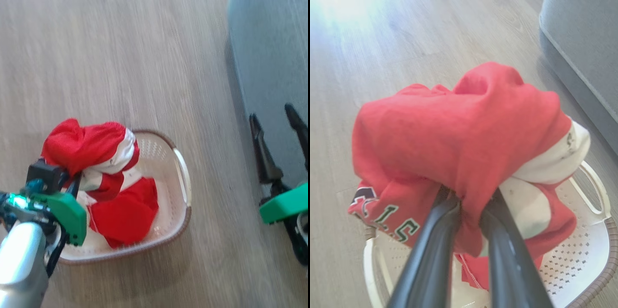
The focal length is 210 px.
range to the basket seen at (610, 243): 25.6 cm
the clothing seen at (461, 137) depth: 7.4 cm
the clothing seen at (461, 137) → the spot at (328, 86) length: 59.4 cm
